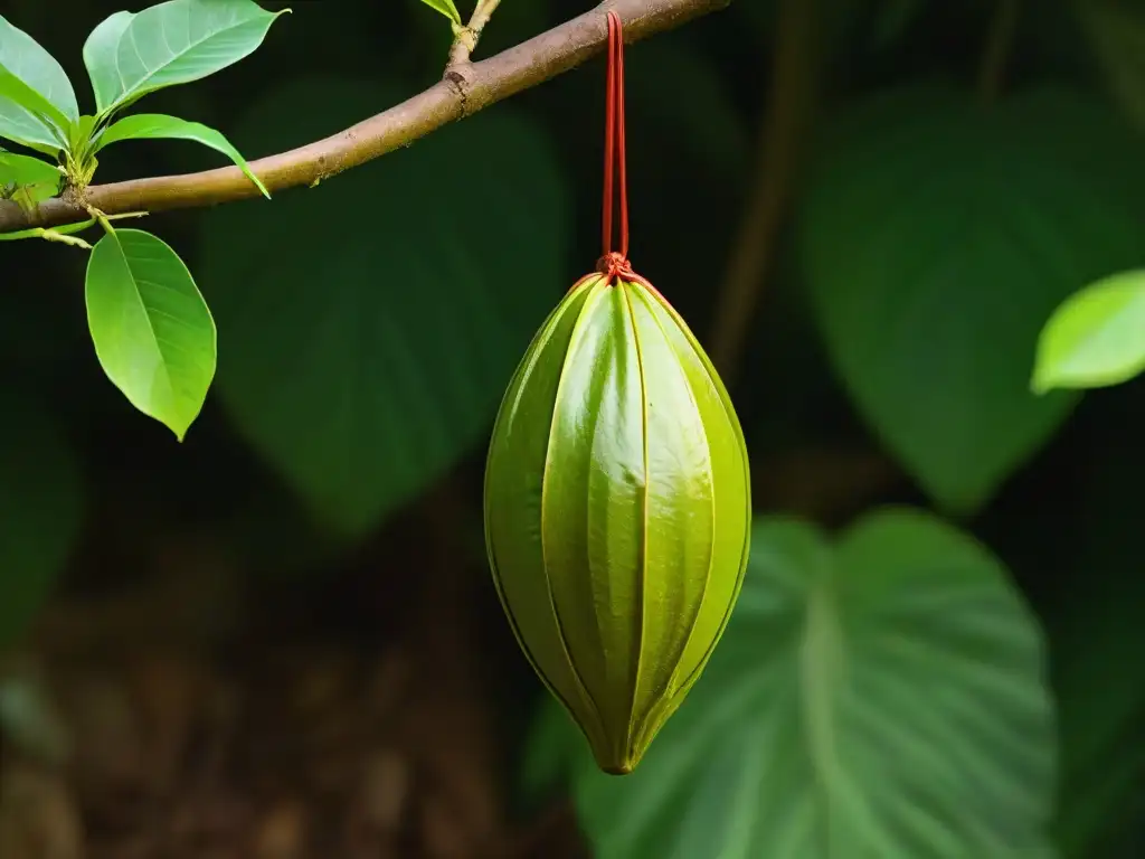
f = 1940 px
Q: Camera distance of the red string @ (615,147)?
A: Approximately 64.8 cm.
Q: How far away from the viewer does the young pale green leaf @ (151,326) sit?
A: Approximately 60.7 cm.
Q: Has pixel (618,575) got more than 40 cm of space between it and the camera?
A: Yes.
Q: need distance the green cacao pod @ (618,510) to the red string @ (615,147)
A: Approximately 12.8 cm.
